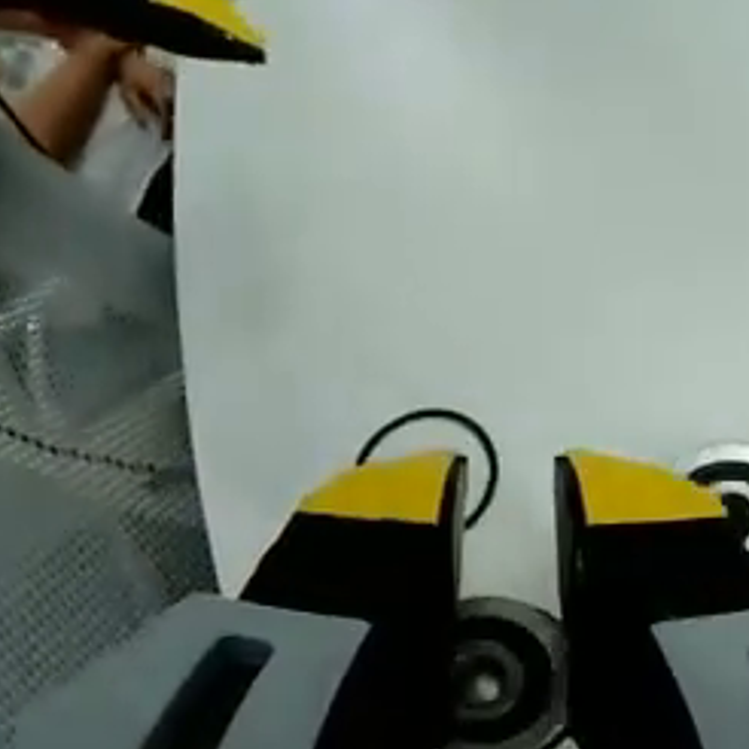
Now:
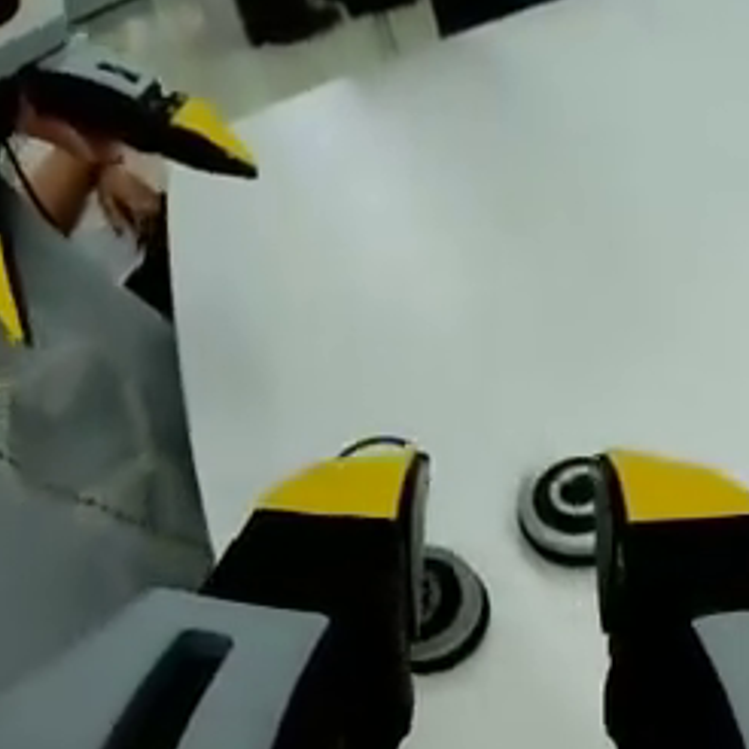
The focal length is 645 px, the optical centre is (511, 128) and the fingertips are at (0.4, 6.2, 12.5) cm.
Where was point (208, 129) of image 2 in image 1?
[199, 5]
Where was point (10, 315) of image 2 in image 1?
out of view
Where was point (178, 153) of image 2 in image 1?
[168, 41]
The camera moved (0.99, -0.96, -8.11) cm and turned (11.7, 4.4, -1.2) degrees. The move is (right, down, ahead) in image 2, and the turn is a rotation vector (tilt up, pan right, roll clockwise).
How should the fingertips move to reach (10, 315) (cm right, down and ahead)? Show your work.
In image 1: out of view, so can't triangulate
Depth by eye ~ 17.7 cm
Right of the camera ~ -18.4 cm
Down from the camera ~ 6.9 cm
Offset = (right, down, depth) - fingertips = (-18.4, 6.9, 17.7) - (0.4, 6.2, 12.5) = (-18.8, 0.7, 5.2) cm
Would closing now pinch that exact spot? no
